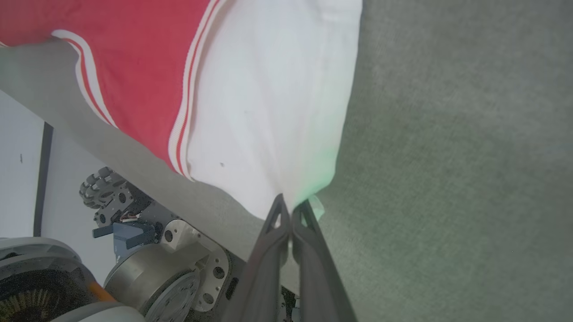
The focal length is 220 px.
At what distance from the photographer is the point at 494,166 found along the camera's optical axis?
0.11 metres

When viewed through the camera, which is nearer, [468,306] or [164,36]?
[468,306]

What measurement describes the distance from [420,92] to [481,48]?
0.03 metres

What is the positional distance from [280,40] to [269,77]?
0.068 ft

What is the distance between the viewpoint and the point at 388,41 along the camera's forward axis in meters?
0.12

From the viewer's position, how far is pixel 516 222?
0.356ft

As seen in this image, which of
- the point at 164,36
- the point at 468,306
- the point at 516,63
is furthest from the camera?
the point at 164,36

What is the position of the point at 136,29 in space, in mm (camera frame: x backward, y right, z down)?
(-165, -114, -100)

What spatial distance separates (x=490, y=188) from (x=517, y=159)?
0.060ft

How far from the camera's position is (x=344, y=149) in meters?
0.13

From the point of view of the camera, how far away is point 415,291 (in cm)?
13.0

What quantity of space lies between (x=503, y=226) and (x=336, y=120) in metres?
0.10

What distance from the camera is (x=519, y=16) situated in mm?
97

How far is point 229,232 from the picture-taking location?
17.1cm

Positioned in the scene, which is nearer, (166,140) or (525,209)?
(525,209)

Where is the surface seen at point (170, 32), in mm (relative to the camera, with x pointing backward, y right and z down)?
(-152, -80, -89)

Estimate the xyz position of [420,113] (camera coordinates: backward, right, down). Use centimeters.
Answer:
(-11.7, 7.2, -2.5)

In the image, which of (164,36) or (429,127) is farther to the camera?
(164,36)

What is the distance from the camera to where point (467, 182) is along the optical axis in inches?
4.49

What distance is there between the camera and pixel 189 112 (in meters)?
0.16

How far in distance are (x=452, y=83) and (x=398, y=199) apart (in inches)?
2.63

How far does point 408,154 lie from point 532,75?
2.62 inches

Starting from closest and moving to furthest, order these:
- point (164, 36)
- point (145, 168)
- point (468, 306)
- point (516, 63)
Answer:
point (516, 63), point (468, 306), point (164, 36), point (145, 168)
